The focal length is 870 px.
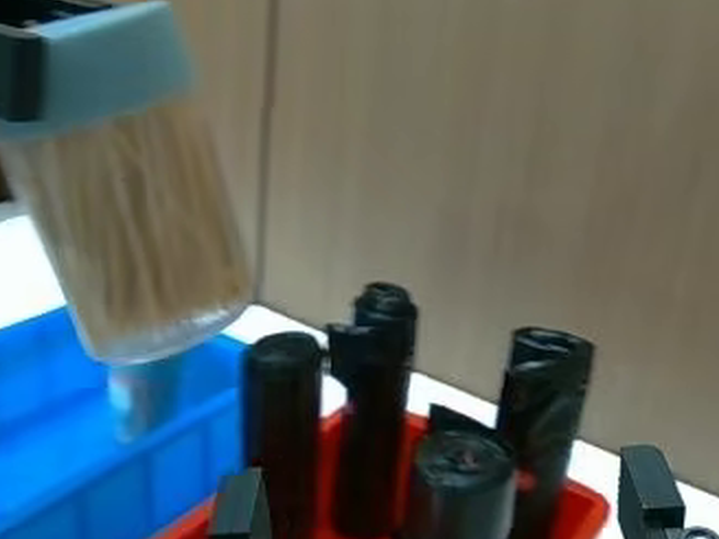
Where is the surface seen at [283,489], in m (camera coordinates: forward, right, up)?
(0.430, -0.036, -0.106)

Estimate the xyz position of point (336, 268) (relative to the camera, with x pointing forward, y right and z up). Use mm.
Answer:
(752, -19, 2)

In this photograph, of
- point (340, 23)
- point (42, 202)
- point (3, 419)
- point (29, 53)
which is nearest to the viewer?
point (29, 53)

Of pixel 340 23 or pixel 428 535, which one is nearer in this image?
pixel 428 535

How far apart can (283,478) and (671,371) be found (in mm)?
307

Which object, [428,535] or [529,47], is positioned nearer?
[428,535]

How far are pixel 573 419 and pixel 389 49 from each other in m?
0.34

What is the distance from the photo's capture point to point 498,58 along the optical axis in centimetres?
60.6

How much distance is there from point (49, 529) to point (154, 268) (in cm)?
29.5

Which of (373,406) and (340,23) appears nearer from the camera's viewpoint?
(373,406)

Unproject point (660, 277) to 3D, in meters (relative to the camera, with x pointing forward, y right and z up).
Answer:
(0.580, 0.207, -0.005)

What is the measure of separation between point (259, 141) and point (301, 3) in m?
0.13

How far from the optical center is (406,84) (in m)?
0.66

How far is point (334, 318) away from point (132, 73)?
22.91 inches

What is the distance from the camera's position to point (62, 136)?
193 millimetres

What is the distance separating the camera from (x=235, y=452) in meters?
0.57

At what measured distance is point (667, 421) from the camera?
610mm

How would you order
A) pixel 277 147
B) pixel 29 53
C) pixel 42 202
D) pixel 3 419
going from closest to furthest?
pixel 29 53, pixel 42 202, pixel 3 419, pixel 277 147

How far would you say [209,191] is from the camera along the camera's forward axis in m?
0.21

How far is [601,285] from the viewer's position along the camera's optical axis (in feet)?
2.00

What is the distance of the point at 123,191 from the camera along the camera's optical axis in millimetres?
202

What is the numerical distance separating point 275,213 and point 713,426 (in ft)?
1.32

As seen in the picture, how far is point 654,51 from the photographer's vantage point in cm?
53.8
